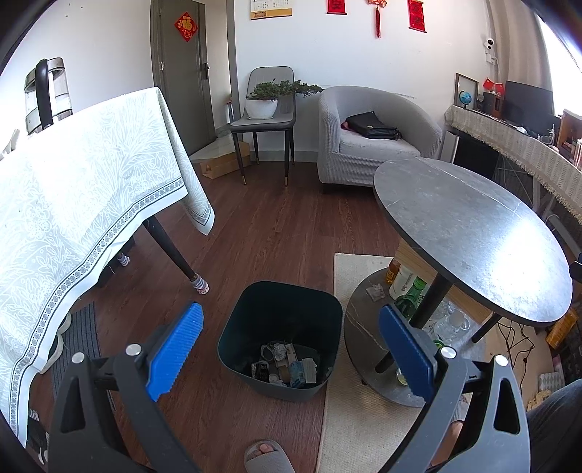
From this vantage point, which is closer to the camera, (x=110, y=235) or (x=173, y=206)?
(x=110, y=235)

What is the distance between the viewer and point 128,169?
0.352 meters

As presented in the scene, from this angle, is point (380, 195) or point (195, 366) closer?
point (380, 195)

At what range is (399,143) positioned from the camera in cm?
112.6

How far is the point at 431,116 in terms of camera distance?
1.325 metres

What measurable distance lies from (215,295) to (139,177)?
548 mm

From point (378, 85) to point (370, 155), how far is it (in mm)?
777

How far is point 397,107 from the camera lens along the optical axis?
1187 millimetres

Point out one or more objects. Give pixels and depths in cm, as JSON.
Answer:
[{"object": "round table", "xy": [469, 233], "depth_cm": 23.9}, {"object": "crumpled scrap", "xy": [375, 292], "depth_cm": 63.6}]

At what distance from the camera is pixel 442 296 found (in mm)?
262

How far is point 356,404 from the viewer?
19.11 inches

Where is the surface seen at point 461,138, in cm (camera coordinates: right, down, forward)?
(126.5, -75.2, 114.2)

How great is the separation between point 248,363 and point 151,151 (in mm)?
596

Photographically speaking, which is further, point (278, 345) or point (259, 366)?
point (278, 345)

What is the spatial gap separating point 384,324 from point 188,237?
1145 millimetres

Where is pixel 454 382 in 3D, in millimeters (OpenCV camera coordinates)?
(56, 48, 48)

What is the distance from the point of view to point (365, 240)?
1026 mm

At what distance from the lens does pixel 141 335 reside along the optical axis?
65.1 centimetres
